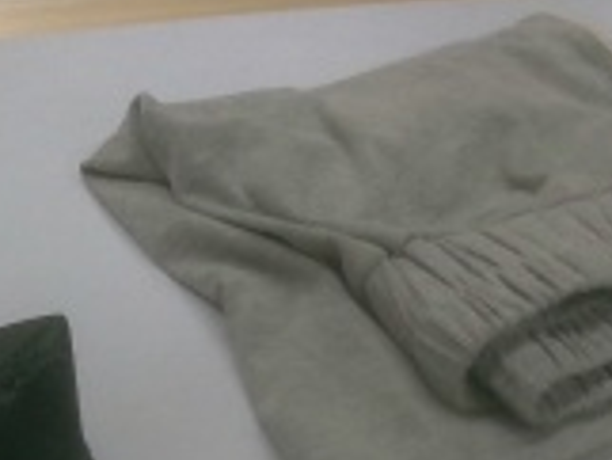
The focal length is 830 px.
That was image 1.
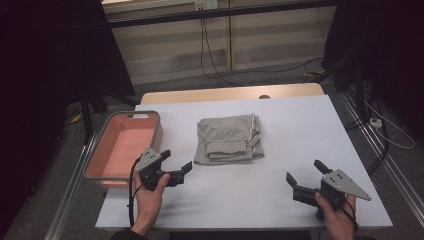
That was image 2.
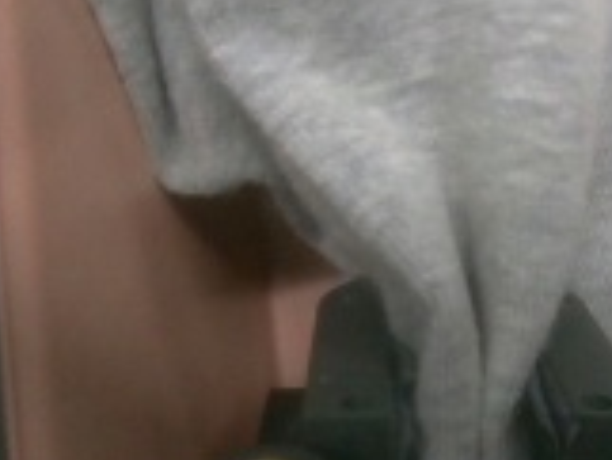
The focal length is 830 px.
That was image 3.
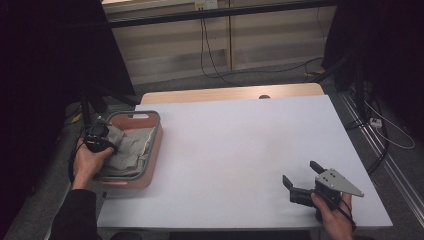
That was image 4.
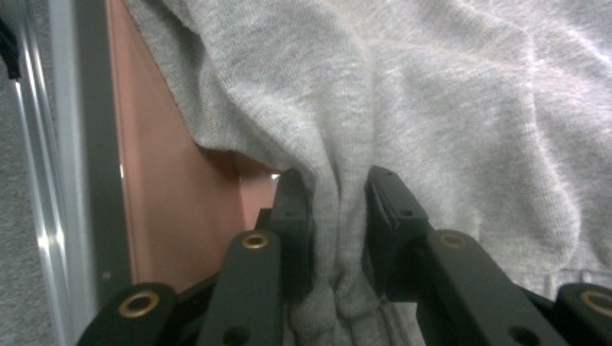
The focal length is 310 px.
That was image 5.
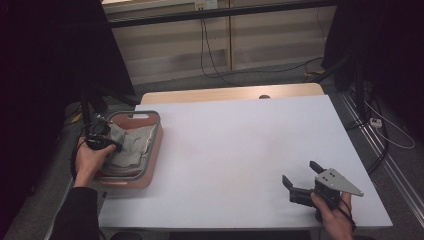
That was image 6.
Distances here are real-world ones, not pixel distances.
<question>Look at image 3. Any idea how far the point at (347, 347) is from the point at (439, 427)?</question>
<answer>1.3 centimetres.</answer>
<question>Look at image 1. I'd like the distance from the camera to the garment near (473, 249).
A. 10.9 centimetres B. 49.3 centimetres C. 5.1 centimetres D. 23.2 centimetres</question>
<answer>D. 23.2 centimetres</answer>
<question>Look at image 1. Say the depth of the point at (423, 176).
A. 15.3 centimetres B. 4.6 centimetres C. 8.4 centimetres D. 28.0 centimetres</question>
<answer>D. 28.0 centimetres</answer>
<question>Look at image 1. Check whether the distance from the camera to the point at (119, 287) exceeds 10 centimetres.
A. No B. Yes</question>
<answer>B. Yes</answer>
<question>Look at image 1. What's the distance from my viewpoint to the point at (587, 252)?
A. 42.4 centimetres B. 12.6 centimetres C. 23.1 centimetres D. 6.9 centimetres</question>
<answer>C. 23.1 centimetres</answer>
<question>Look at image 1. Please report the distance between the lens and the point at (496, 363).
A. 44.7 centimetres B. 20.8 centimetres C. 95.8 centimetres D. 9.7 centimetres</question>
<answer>B. 20.8 centimetres</answer>
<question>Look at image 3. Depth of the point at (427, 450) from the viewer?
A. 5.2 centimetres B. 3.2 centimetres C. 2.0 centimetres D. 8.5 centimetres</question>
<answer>D. 8.5 centimetres</answer>
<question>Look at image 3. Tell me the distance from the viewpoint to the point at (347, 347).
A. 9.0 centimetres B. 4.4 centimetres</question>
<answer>A. 9.0 centimetres</answer>
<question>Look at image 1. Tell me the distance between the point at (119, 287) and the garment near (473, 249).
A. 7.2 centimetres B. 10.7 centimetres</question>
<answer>B. 10.7 centimetres</answer>
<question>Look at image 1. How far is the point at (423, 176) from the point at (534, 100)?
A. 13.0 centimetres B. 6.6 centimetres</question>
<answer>B. 6.6 centimetres</answer>
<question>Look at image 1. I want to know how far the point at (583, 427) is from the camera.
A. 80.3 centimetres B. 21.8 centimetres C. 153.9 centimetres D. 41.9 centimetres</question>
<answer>B. 21.8 centimetres</answer>
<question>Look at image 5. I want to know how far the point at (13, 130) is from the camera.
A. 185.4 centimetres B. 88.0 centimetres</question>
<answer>B. 88.0 centimetres</answer>
